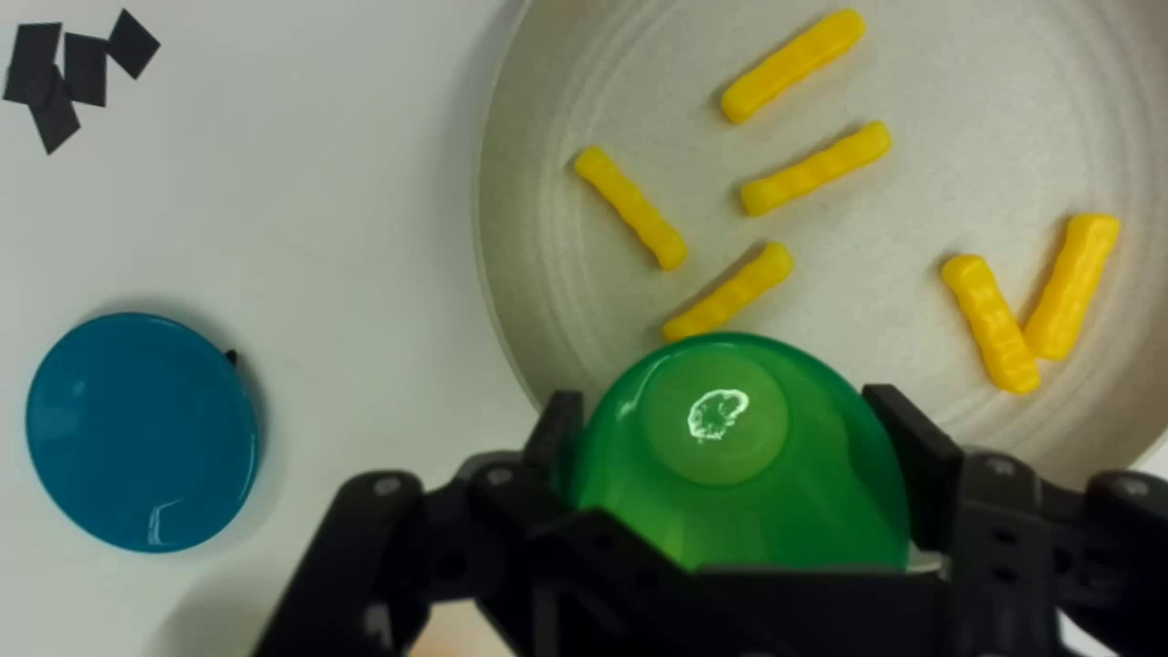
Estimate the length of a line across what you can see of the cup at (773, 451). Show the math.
True span ≈ 6.5 cm
Edges: (582, 451), (893, 451)
Apparent span = 893 - 582 = 311 px
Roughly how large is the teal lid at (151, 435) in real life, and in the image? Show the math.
True span ≈ 10.1 cm
Edges: (29, 387), (259, 478)
Apparent span = √((259 - 29)² + (478 - 387)²) = 247 px
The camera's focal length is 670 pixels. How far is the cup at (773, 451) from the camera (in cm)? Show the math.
Depth = focal length · true span / apparent span = 670 · 6.5 / 311 = 14.0 cm
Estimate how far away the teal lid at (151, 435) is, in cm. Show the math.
Depth = focal length · true span / apparent span = 670 · 10.1 / 247 = 27.4 cm
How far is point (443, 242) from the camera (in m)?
0.260
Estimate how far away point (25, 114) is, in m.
0.270
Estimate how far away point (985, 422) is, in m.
0.245
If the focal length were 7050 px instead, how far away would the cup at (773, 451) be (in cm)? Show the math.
Depth = focal length · true span / apparent span = 7050 · 6.5 / 311 = 147.3 cm
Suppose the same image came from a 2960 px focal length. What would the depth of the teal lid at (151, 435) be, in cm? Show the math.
Depth = focal length · true span / apparent span = 2960 · 10.1 / 247 = 121.0 cm
